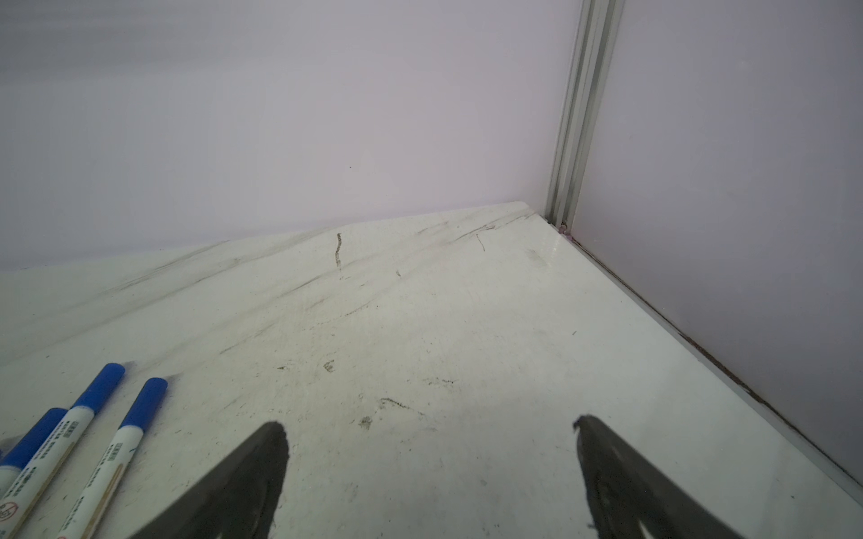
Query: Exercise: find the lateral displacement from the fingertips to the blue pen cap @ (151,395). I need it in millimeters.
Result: 188 millimeters to the left or so.
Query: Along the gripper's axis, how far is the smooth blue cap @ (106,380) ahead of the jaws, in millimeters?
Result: The smooth blue cap @ (106,380) is 100 millimeters ahead.
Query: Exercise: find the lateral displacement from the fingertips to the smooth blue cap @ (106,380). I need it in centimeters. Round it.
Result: 23 centimeters to the left, more or less.
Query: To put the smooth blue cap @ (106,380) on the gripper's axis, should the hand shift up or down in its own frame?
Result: For pointing at the smooth blue cap @ (106,380), the required vertical shift in the gripper frame is down.
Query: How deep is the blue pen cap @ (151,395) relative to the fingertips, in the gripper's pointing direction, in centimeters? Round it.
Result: Around 9 centimeters forward.
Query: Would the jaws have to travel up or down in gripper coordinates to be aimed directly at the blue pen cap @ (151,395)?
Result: For pointing at the blue pen cap @ (151,395), the required vertical shift in the tool frame is down.
